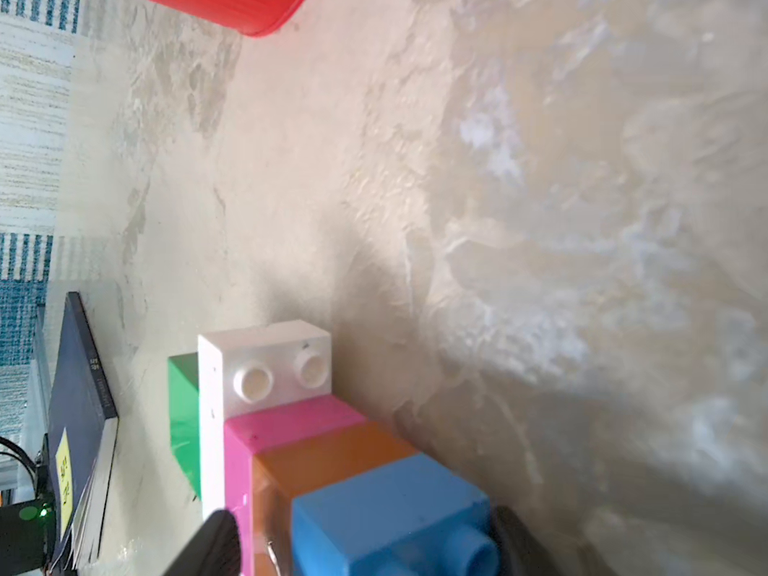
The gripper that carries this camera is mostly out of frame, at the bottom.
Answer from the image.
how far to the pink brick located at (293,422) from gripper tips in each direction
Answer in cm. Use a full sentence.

The move is 1.7 cm left, 0.3 cm up and 2.7 cm forward.

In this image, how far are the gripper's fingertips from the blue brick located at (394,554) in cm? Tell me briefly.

2.0 cm.

